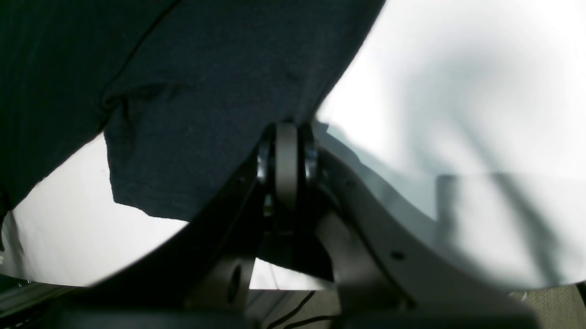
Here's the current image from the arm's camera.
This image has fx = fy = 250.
How far is the spot at pixel (497, 217) to the spot at pixel (83, 226), in m? Number only.
0.327
Say the depth of the spot at pixel (87, 230). Measure in m. Number only.
0.247
The spot at pixel (497, 217) vs the spot at pixel (83, 226), which is nearer the lens?
spot at pixel (497, 217)
Is it the spot at pixel (29, 212) or the spot at pixel (288, 140) that's farther from the camera?
spot at pixel (29, 212)
In the actual world, the spot at pixel (560, 246) is how far from the spot at pixel (87, 230), in m? Number only.
0.339
